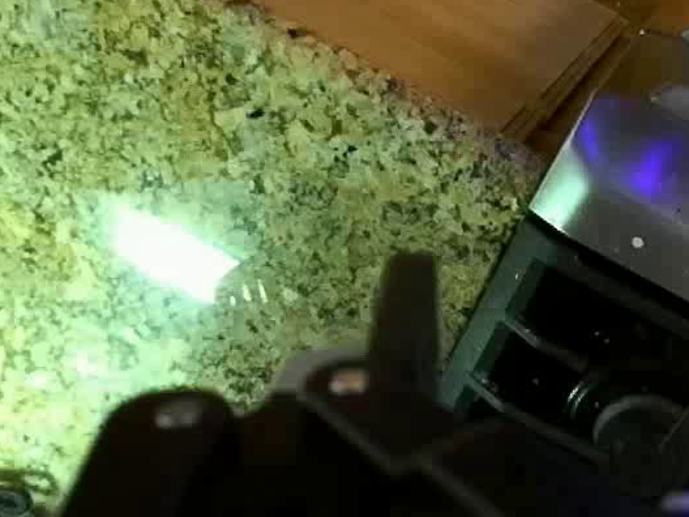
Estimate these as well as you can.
(1) Point (339, 266) nearer to the lens than point (193, 427)? Return JSON.
Solution: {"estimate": false}
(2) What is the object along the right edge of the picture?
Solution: It looks like a stove with a shiny metal panel and dark grates.
(3) Which has the larger depth value, point (628, 289) or the granite counter seen at (73, 137)? Return JSON.
Solution: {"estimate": "granite counter seen at (73, 137)"}
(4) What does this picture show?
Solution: A close view from above shows a speckled stone surface with a bright glare on it, wood at the top, a metallic appliance with dark grates on the right, and dark, blurry gripper parts at the bottom.
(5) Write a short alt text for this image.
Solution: A dark gripper over a speckled granite countertop beside a stove.
